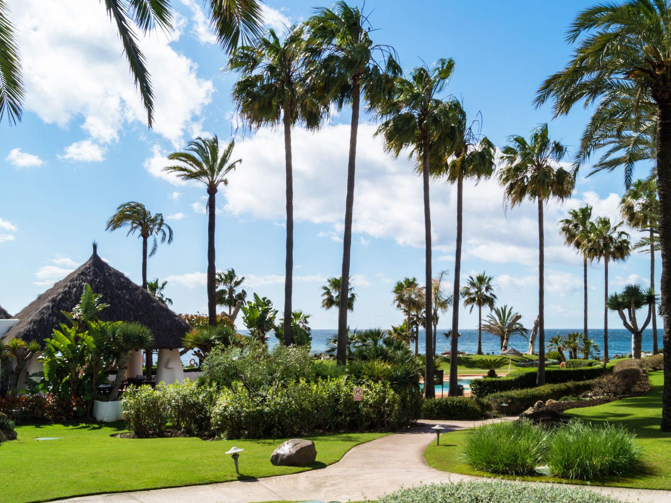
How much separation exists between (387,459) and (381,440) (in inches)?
125

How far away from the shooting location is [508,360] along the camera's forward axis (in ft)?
183

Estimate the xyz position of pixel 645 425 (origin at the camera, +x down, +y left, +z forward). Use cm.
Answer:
(519, -925, 1722)

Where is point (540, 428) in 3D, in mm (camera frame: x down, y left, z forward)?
(4276, -4932, 13979)

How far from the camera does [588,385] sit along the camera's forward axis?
105 feet

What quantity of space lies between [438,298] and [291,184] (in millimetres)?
26710

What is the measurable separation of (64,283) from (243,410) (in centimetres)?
1614

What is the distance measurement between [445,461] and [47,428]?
14072 millimetres

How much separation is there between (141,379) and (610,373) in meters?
26.9

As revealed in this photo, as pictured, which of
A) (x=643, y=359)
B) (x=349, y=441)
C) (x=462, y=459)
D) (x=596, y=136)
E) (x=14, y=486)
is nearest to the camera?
(x=14, y=486)

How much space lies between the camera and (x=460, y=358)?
58.2 metres

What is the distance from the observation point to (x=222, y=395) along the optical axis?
17.2m

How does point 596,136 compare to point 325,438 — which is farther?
point 596,136

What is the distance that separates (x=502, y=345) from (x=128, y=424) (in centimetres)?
6596

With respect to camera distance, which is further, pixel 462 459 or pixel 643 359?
pixel 643 359

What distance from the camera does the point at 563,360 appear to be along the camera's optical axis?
50835mm

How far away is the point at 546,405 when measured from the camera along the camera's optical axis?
80.8 ft

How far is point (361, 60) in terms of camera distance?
2410cm

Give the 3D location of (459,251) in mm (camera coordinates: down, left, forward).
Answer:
(-7, -6189, 29110)

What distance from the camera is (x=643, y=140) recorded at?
74.2 feet

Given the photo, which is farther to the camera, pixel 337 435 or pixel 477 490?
pixel 337 435

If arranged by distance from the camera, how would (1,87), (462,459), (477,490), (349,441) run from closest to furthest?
(477,490) < (1,87) < (462,459) < (349,441)

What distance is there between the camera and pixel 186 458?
1321 centimetres
